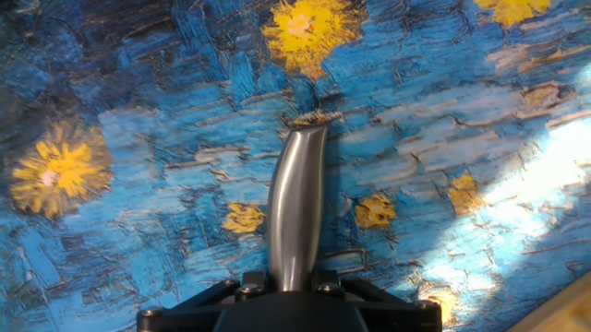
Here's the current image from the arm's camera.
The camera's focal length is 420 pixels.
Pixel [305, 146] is 0.04 meters above the table.
